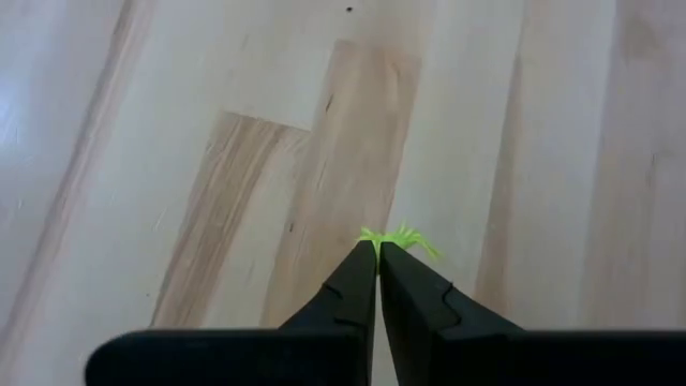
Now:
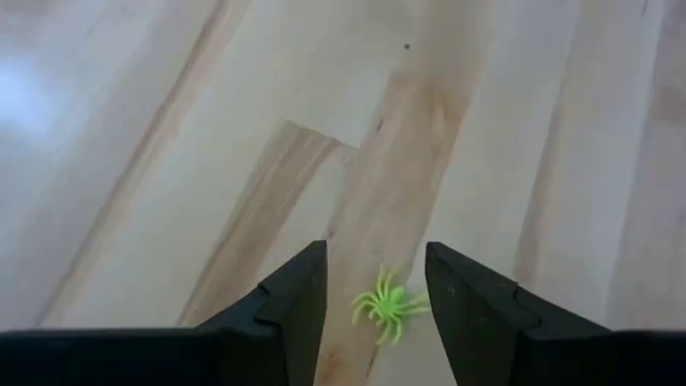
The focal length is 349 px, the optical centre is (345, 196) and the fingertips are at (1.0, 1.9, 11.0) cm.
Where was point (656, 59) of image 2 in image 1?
out of view
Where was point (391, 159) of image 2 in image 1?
[346, 137]
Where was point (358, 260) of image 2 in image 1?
[324, 248]
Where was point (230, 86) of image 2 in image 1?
[159, 80]
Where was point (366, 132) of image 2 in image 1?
[315, 112]
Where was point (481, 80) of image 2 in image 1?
[434, 36]
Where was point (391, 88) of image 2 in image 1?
[337, 59]
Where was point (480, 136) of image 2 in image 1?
[439, 98]
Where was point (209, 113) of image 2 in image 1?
[141, 113]
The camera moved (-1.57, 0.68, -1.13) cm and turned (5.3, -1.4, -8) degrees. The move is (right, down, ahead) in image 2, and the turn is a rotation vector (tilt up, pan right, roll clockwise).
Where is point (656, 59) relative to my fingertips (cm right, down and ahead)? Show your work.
Same point in image 1: out of view, so can't triangulate
Estimated depth ≈ 19.2 cm
Right of the camera ≈ 17.3 cm
Down from the camera ≈ -7.6 cm
From the fingertips = (right, down, depth) - fingertips = (17.3, -7.6, 19.2) - (1.0, 1.9, 11.0) = (16.3, -9.5, 8.2) cm
Between the fingers? no
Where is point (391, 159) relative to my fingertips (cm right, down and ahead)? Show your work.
Same point in image 1: (346, 137)
Lens distortion: small
Corrected for the turn = (346, 137) rotated by (-5.3, 1.4, 8) degrees = (360, 171)
Disparity in x = 360 - 391 = -31 px
Pixels from centre = 360 - 345 = 15 px
Depth = (focal length × move right - pixels from centre × move ahead) / disparity = (349 × (-1.57) - 15 × (-1.13)) / (-31) = (-547.93 - (-16.95)) / (-31) = -530.98 / (-31) = 17.1 cm
Right of the camera = (x - centre x) × depth / focal length = (391 - 345) × 17.1 / 349 = 2.3 cm
Down from the camera = (y - centre y) × depth / focal length = (159 - 196) × 17.1 / 349 = -1.8 cm
From the fingertips = (right, down, depth) - fingertips = (2.3, -1.8, 17.1) - (1.0, 1.9, 11.0) = (1.3, -3.7, 6.1) cm
Between the fingers? no
